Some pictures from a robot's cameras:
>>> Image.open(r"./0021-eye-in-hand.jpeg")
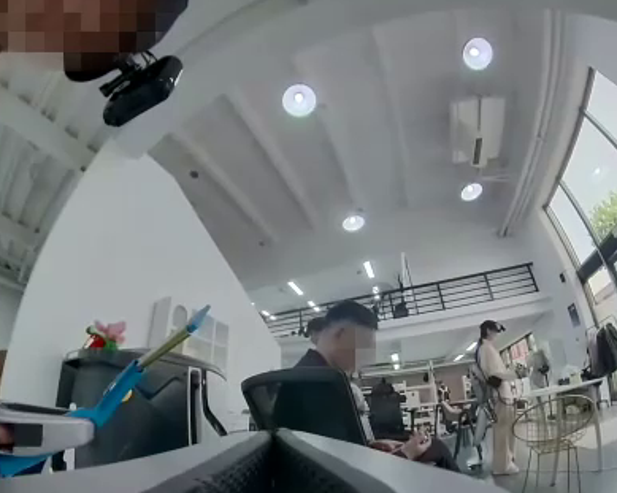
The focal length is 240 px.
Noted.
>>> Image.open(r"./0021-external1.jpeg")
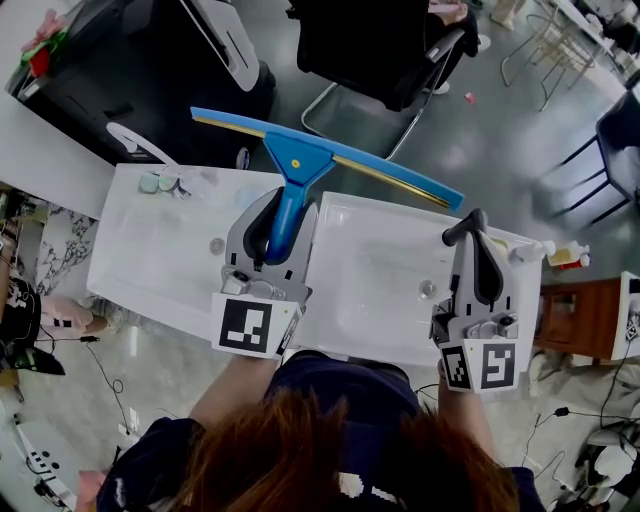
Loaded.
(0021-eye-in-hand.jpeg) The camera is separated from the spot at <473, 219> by 627 cm.
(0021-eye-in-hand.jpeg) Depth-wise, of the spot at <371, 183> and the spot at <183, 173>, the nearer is the spot at <183, 173>.
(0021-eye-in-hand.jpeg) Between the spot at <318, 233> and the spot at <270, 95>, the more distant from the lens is the spot at <318, 233>.
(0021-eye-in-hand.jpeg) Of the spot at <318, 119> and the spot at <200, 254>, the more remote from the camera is the spot at <318, 119>.
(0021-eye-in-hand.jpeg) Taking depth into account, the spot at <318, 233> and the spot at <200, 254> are 451 cm apart.
